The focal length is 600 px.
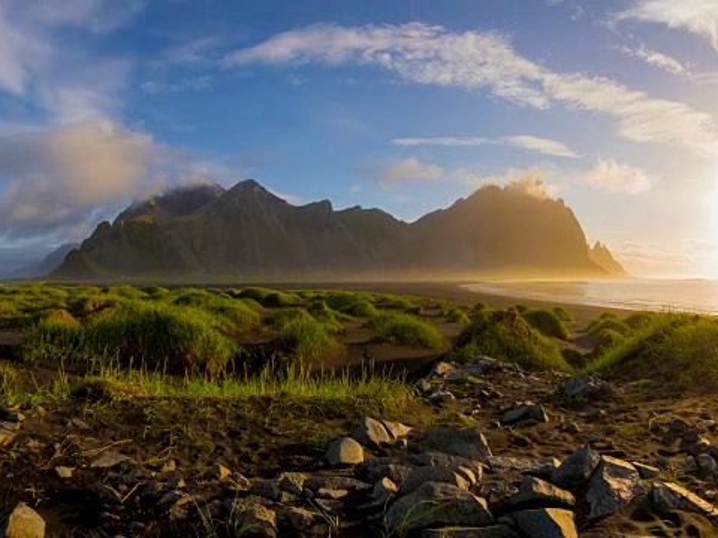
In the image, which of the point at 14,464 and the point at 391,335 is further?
the point at 391,335

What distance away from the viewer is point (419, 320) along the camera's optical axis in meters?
23.2

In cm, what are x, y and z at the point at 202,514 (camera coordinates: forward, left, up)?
(395, 104, -163)

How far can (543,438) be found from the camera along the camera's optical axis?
6516mm

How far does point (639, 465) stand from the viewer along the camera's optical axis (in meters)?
5.18

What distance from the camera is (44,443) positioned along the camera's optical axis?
5.10 meters

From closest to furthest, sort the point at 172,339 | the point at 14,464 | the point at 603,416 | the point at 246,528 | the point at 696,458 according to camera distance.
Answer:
the point at 246,528 → the point at 14,464 → the point at 696,458 → the point at 603,416 → the point at 172,339

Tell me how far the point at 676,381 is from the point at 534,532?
24.9ft

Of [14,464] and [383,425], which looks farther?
[383,425]

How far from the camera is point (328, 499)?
435 cm

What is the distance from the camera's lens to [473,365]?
14180 millimetres

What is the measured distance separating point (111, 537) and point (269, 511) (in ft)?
3.37

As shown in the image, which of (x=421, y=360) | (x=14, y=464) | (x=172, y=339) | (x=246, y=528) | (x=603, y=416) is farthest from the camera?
(x=421, y=360)

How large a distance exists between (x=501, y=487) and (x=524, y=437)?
2.02 metres

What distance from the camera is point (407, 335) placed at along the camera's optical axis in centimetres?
2092

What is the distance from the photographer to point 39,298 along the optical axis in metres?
30.5

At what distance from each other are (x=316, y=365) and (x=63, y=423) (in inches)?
471

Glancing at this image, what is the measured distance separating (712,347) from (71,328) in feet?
49.2

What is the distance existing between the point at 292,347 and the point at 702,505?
1437 cm

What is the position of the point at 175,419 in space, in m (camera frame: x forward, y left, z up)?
(6.03, 1.86, -1.53)

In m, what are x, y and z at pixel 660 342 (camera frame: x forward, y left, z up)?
(12.79, -6.27, -1.55)

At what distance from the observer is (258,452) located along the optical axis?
5.46m

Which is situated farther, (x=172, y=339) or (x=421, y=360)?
(x=421, y=360)
